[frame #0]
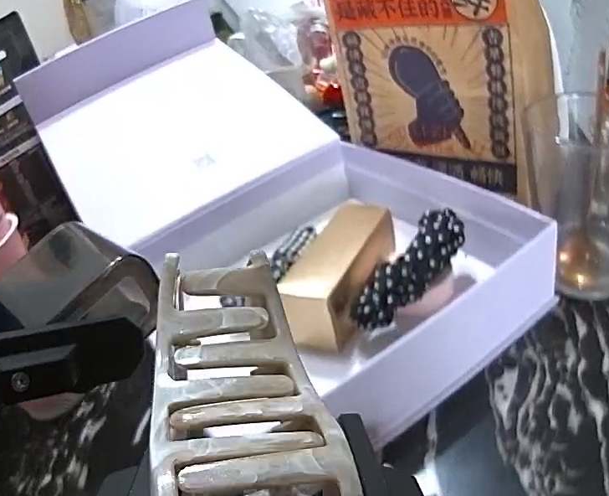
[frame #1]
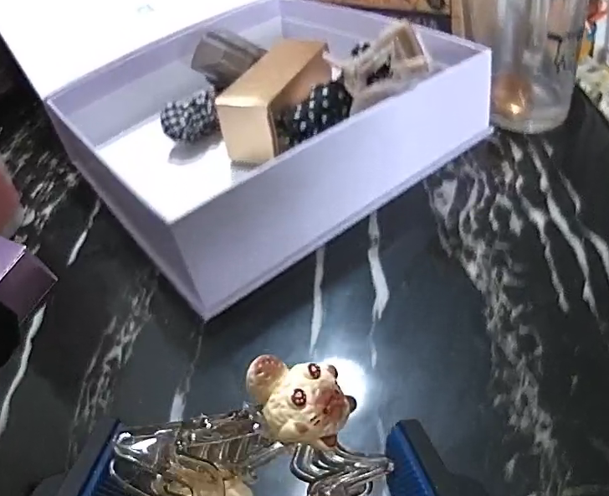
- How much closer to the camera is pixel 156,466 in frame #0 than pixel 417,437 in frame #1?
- 3.0 cm.
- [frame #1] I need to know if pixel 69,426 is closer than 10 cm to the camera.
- Nope.
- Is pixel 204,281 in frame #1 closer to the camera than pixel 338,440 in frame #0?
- Nope.
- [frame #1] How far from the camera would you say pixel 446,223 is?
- 26.4 cm.
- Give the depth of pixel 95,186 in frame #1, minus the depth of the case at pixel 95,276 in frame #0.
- 19.7 cm.
